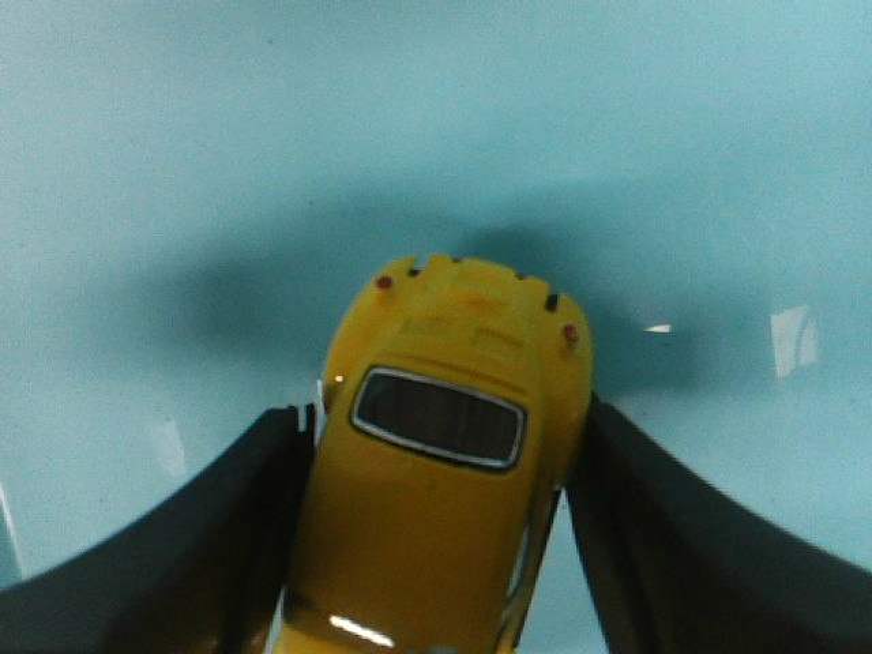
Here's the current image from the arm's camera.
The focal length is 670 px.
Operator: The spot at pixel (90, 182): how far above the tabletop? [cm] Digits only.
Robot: 0.0
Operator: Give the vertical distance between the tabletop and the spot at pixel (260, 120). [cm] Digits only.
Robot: 0.0
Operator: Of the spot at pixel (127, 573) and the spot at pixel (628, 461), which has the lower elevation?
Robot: spot at pixel (628, 461)
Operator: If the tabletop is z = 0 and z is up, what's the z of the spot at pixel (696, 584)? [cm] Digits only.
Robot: 8.4
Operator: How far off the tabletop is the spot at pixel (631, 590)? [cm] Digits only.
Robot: 6.6
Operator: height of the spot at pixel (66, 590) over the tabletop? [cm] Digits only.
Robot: 9.4
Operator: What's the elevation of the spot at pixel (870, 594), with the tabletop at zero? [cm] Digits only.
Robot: 9.3
